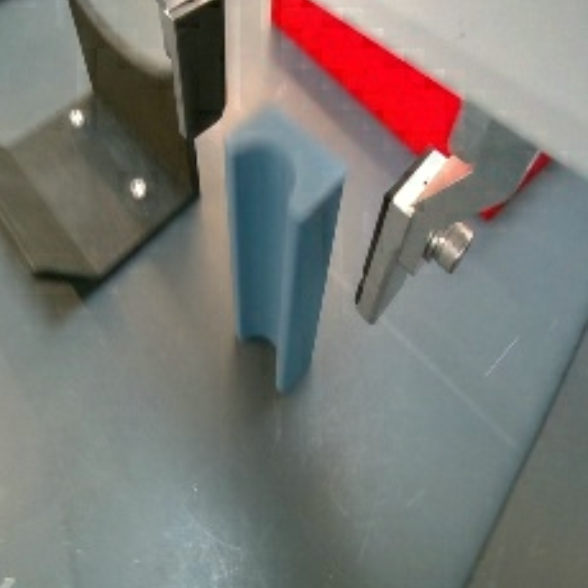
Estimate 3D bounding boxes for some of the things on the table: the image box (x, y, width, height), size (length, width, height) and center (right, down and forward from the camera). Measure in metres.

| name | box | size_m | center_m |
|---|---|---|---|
| blue plastic block | [228, 107, 117, 284] | [0.039, 0.024, 0.100] | [-0.006, -0.007, 0.174] |

